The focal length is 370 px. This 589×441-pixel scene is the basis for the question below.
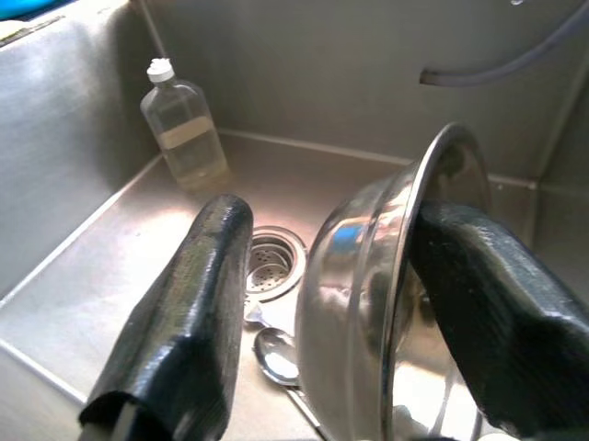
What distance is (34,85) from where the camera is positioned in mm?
409

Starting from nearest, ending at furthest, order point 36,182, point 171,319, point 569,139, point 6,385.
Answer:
point 171,319, point 569,139, point 6,385, point 36,182

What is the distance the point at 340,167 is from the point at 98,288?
1.119ft

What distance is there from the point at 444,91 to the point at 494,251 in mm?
372

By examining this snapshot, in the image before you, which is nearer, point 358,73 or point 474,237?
point 474,237

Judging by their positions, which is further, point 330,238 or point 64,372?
point 64,372

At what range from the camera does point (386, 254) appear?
77mm

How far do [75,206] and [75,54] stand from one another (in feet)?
0.615

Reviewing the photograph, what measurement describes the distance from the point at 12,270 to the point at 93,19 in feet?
1.047

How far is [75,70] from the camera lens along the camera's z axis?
0.442 meters

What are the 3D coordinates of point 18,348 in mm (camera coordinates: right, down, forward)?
(-301, 150, 396)

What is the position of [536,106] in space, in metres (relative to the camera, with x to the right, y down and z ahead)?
(0.233, -0.102, 0.355)

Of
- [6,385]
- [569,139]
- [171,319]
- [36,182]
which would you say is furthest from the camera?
[36,182]

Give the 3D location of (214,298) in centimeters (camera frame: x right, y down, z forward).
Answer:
(-1.4, 1.5, 6.2)

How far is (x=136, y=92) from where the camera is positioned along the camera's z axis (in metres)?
0.518

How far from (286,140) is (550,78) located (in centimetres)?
33.6

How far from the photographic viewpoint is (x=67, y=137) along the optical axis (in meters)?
0.451

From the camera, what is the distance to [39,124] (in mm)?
420

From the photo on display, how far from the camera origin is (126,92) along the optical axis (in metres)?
0.504

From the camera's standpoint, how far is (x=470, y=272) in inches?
2.65

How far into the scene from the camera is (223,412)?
0.065 meters

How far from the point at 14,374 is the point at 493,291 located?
1.568ft

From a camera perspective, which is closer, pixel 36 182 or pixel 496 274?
pixel 496 274
